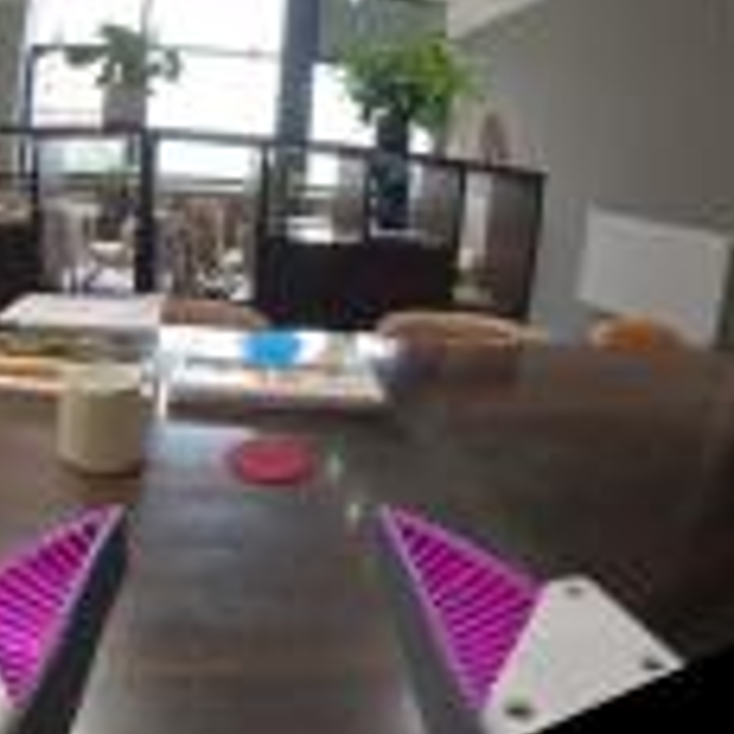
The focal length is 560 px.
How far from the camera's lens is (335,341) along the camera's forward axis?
919 millimetres

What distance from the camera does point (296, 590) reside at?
0.393 metres

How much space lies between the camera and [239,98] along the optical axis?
18.310ft

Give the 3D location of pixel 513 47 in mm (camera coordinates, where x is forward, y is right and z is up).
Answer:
(4864, 1656, 3107)

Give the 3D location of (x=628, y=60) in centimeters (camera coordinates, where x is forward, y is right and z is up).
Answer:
(343.2, 214.9, 217.6)

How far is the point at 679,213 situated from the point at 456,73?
2.234 meters

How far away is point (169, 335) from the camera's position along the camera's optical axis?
37.75 inches

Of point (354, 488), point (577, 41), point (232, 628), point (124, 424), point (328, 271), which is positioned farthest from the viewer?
point (577, 41)

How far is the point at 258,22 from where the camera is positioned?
17.559 ft

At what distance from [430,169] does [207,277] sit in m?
0.982

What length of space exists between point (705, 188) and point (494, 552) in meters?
3.479

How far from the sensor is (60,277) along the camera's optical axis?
5.582 feet

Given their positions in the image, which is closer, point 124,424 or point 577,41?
point 124,424

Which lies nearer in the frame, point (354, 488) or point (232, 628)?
point (232, 628)

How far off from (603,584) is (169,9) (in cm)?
660.0

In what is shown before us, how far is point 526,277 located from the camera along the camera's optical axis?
85.11 inches

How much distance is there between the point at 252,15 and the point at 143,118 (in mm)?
4785

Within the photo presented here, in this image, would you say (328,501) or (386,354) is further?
(386,354)

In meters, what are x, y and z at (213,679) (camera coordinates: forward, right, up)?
(0.294, -0.081, -0.195)

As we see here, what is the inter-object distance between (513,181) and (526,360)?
1.369 metres

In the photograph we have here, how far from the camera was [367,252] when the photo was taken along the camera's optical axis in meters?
1.897

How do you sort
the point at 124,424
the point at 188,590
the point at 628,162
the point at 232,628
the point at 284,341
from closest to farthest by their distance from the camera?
1. the point at 232,628
2. the point at 188,590
3. the point at 124,424
4. the point at 284,341
5. the point at 628,162

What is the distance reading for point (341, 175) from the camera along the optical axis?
82.16 inches
